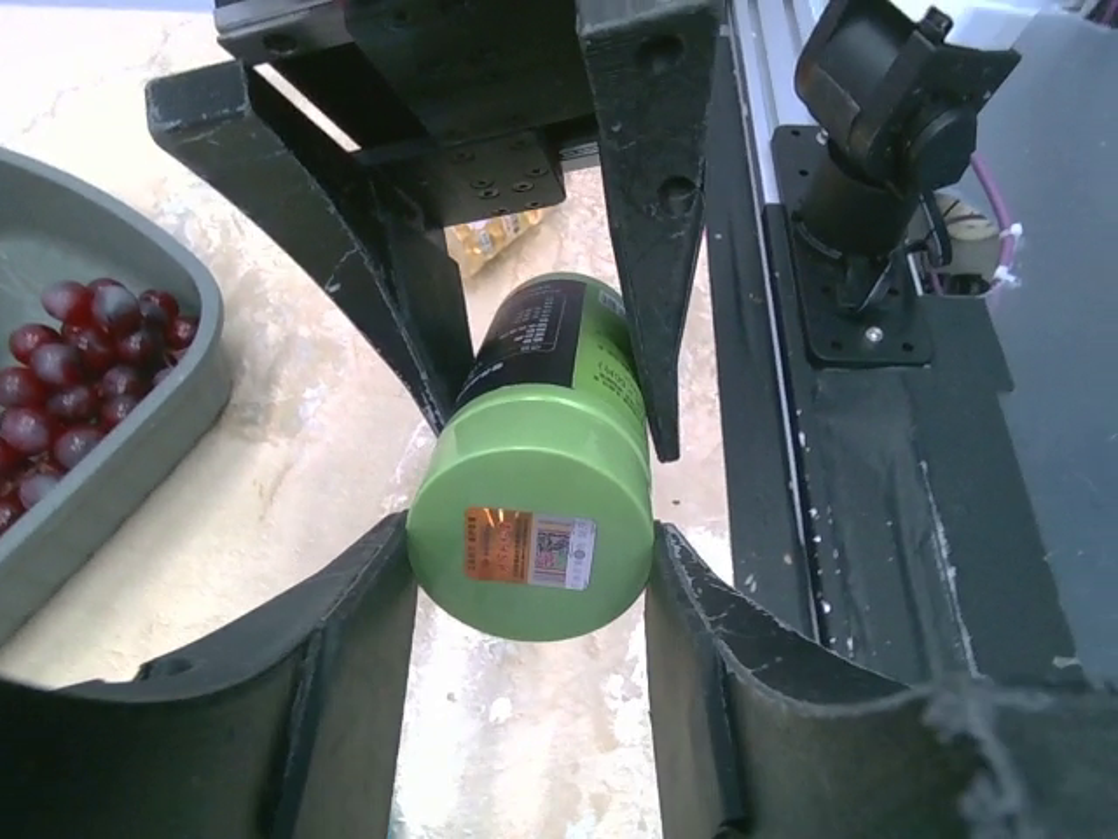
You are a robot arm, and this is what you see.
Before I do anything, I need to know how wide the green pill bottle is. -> Around 4.3cm.
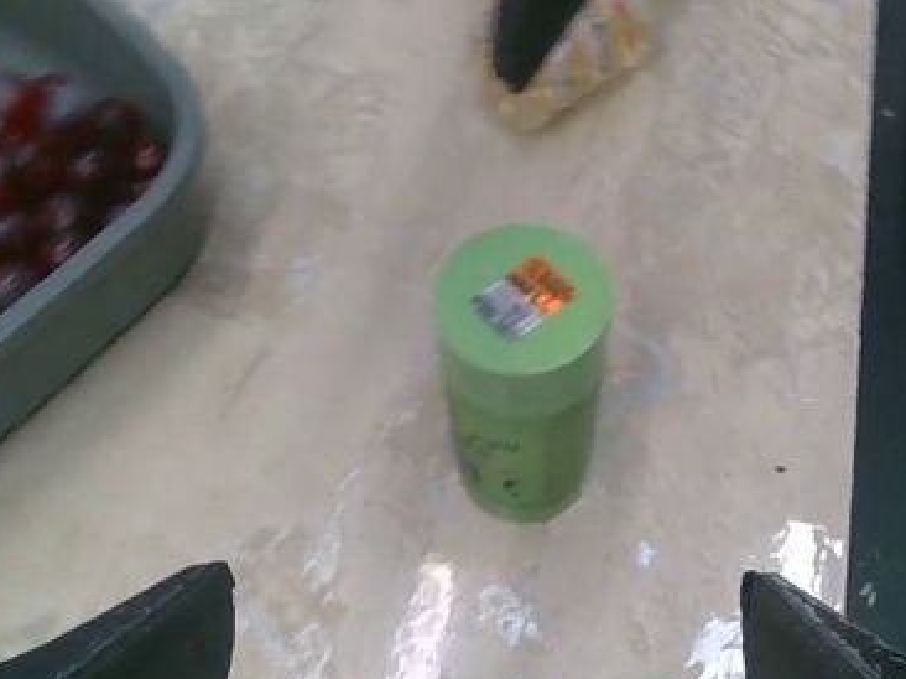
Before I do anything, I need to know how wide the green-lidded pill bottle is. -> Around 4.4cm.
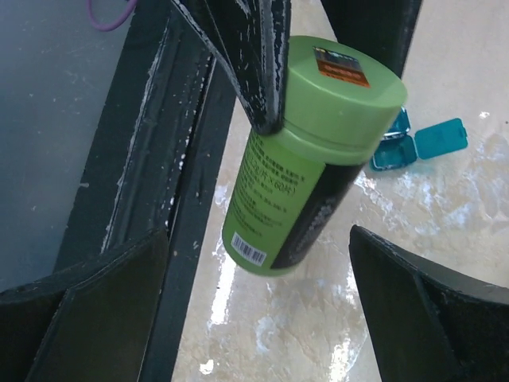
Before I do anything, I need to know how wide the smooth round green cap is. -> Around 3.7cm.
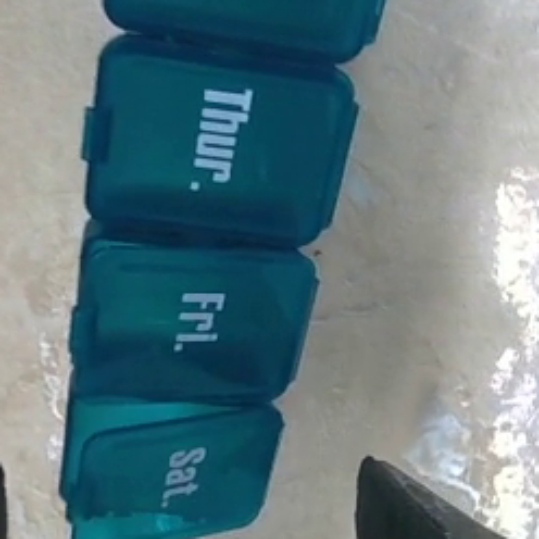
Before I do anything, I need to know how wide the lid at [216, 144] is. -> Around 2.6cm.
